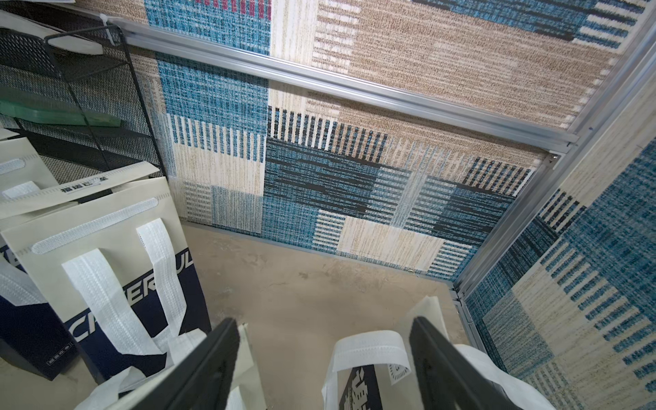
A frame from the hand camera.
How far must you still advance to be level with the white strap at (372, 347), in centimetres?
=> 6.2 cm.
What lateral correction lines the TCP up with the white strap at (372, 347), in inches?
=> Right 1.6 in.
